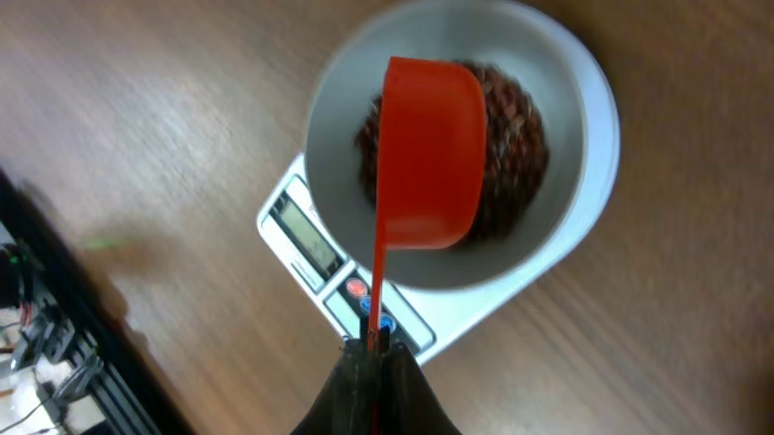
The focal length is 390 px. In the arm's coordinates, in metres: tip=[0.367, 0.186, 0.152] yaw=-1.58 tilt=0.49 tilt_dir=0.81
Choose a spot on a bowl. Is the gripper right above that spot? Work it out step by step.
Bowl: at (498, 34)
Spot straight below the gripper: (450, 282)
Gap right in the picture ≈ 0.015 m
Gap up in the picture ≈ 0.103 m
Picture right, in the arm's axes = (cos(yaw), sin(yaw)) = (cos(-1.58), sin(-1.58)) = (-0.009, -1.000)
Picture up, in the arm's axes = (-sin(yaw), cos(yaw)) = (1.000, -0.009)
Move = gap right × picture right + gap up × picture up = 0.015 × (-0.009, -1.000) + 0.103 × (1.000, -0.009) = (0.103, -0.016) m
Goal = tip + move = (0.367, 0.186) + (0.103, -0.016) = (0.470, 0.170) m
Length of the move = √(0.103² + (-0.016)²) = 0.104 m
Lined up (within 0.02 m)? 0.104 ≥ 0.02, so no
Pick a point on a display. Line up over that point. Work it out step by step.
Display: at (318, 248)
Spot straight below the gripper: (450, 282)
Gap right in the picture ≈ -0.106 m
Gap up in the picture ≈ -0.004 m
Picture right, in the arm's axes = (cos(yaw), sin(yaw)) = (cos(-1.58), sin(-1.58)) = (-0.009, -1.000)
Picture up, in the arm's axes = (-sin(yaw), cos(yaw)) = (1.000, -0.009)
Move = gap right × picture right + gap up × picture up = -0.106 × (-0.009, -1.000) + (-0.004) × (1.000, -0.009) = (-0.003, 0.106) m
Goal = tip + move = (0.367, 0.186) + (-0.003, 0.106) = (0.364, 0.292) m
Length of the move = √((-0.003)² + 0.106²) = 0.106 m
Lined up already (within 0.02 m)? 0.106 ≥ 0.02, so no
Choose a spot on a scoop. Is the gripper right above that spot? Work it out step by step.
Scoop: at (431, 162)
Spot straight below the gripper: (450, 282)
Gap right in the picture ≈ 0.011 m (measured parallel to the ground, though from here the point appears left of the landing spot)
Gap up in the picture ≈ 0.048 m
Picture right, in the arm's axes = (cos(yaw), sin(yaw)) = (cos(-1.58), sin(-1.58)) = (-0.009, -1.000)
Picture up, in the arm's axes = (-sin(yaw), cos(yaw)) = (1.000, -0.009)
Move = gap right × picture right + gap up × picture up = 0.011 × (-0.009, -1.000) + 0.048 × (1.000, -0.009) = (0.048, -0.011) m
Goal = tip + move = (0.367, 0.186) + (0.048, -0.011) = (0.415, 0.175) m
Length of the move = √(0.048² + (-0.011)²) = 0.049 m
Lined up (within 0.02 m)? 0.049 ≥ 0.02, so no
